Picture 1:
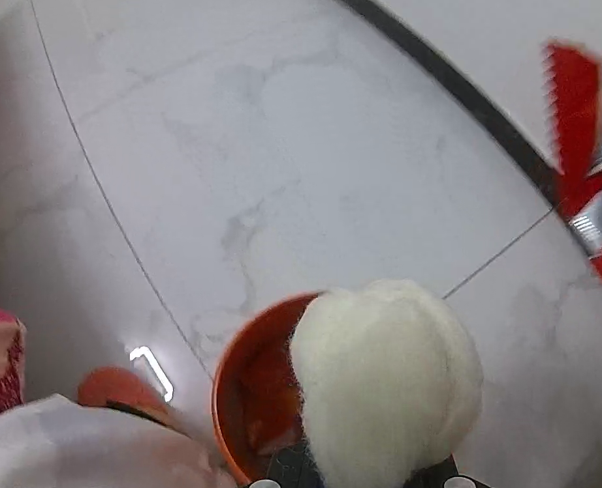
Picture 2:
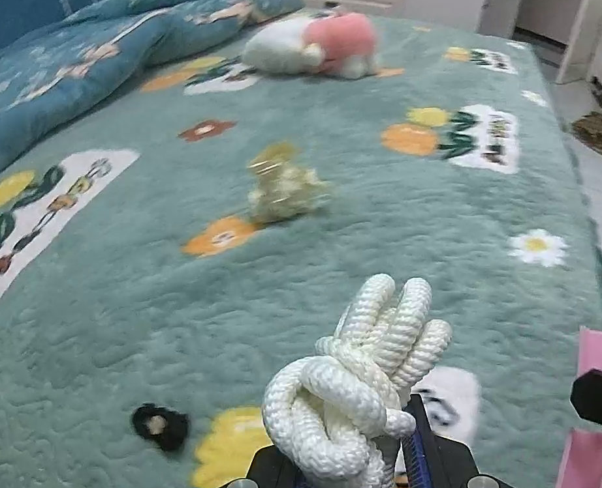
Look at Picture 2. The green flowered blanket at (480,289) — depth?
34 centimetres
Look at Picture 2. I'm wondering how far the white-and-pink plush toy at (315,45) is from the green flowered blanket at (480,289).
58 centimetres
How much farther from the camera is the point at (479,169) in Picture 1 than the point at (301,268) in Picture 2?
43 centimetres
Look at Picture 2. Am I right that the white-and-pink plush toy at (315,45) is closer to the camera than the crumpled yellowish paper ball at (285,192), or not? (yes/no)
no
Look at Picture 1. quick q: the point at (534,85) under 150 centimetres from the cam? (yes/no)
yes
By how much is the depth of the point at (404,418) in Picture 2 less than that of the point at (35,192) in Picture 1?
62 centimetres
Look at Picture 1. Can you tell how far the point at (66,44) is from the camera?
91 centimetres
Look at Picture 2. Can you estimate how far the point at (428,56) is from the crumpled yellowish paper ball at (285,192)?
72 centimetres
